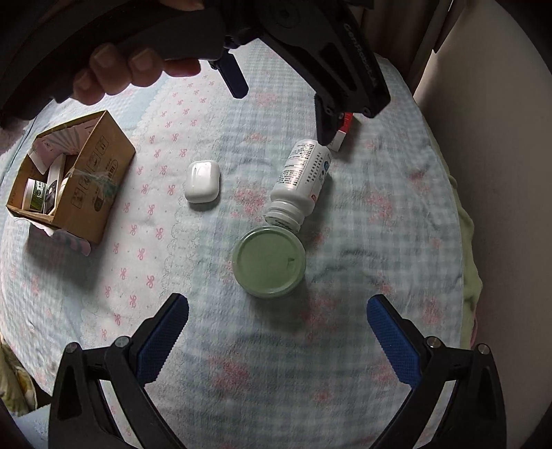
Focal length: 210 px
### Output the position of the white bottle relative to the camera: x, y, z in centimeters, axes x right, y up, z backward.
(1.8, 4.1, -21.0)

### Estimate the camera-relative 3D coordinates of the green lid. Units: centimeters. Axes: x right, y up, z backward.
(-0.6, -2.5, -19.7)

